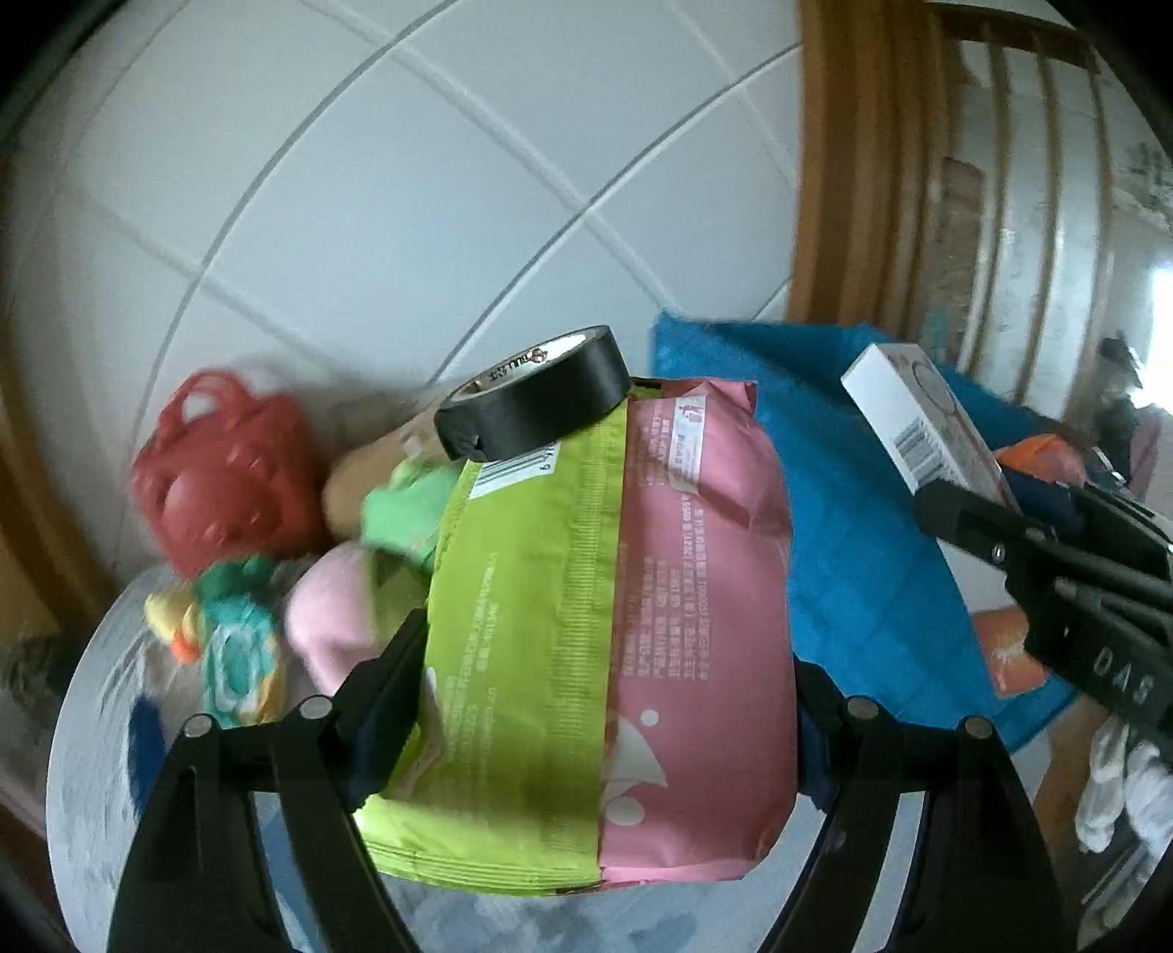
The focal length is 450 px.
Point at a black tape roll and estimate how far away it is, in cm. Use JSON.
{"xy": [534, 404], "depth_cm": 11.0}
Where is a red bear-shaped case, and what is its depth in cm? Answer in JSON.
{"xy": [219, 477], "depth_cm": 43.4}
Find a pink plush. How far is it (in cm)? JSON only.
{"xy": [330, 630], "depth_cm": 38.1}
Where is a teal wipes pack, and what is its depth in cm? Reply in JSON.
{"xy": [234, 660], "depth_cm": 36.4}
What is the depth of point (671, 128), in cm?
56.0
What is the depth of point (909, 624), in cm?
22.8
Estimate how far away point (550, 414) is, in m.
0.111
